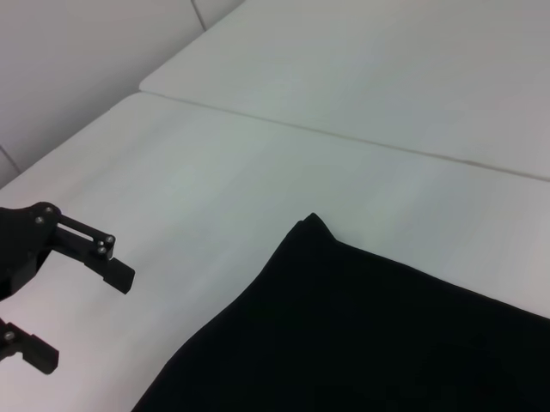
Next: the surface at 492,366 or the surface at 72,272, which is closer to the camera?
the surface at 492,366
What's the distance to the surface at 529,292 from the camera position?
35.0 centimeters
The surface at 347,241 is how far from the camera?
43.9 centimeters
